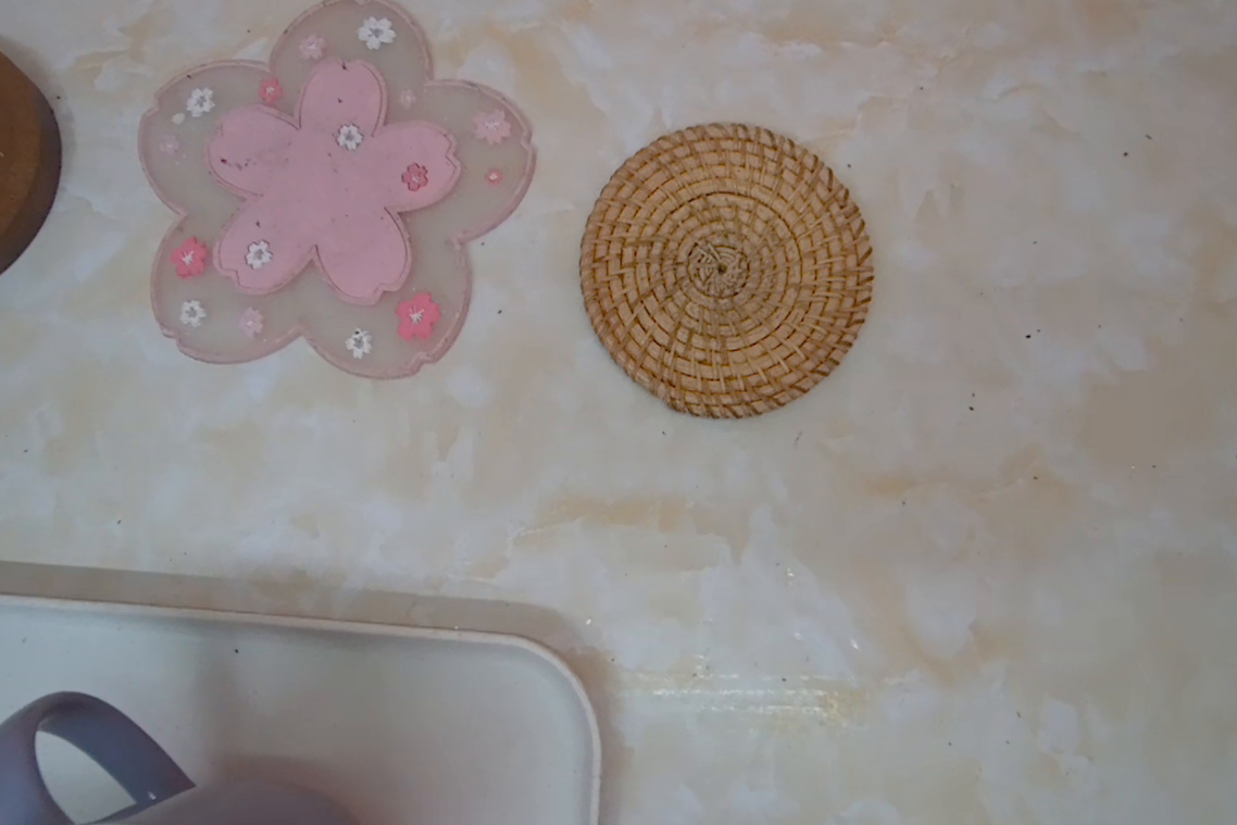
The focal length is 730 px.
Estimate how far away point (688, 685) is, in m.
0.246
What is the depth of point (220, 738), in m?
0.240
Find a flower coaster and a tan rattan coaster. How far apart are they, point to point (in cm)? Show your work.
Flower coaster: pixel (332, 166), depth ≈ 28.6 cm
Tan rattan coaster: pixel (723, 239), depth ≈ 27.5 cm
Gap across the image ≈ 15.4 cm
Depth gap = 28.6 - 27.5 = 1.1 cm
Total distance = √(gap across the image² + depth gap²) = √(15.4² + 1.1²) = 15.4 cm
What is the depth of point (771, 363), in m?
0.264
